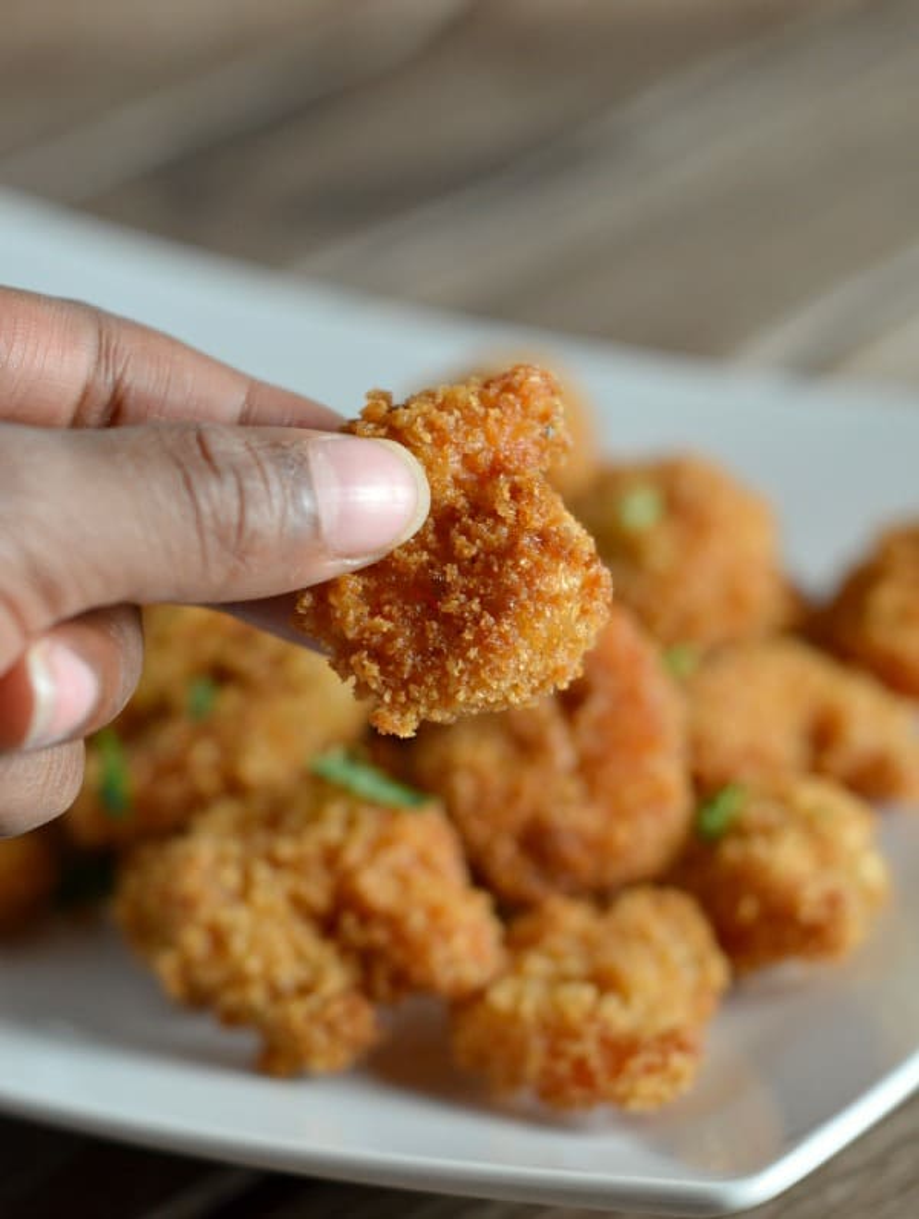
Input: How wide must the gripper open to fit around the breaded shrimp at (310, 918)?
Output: 3.8 cm
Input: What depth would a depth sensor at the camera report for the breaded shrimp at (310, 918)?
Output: 29.9 cm
